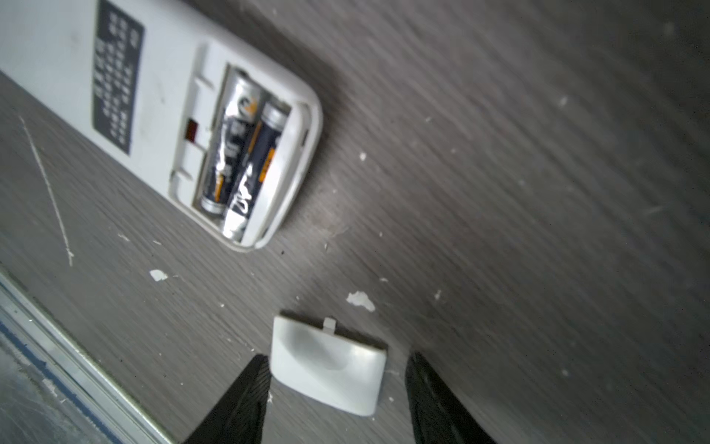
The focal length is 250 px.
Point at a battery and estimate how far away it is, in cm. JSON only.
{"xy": [242, 96], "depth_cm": 6.9}
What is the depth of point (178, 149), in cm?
7.6
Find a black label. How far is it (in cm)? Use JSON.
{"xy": [119, 31], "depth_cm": 6.9}
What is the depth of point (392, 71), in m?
0.068
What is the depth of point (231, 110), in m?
0.070
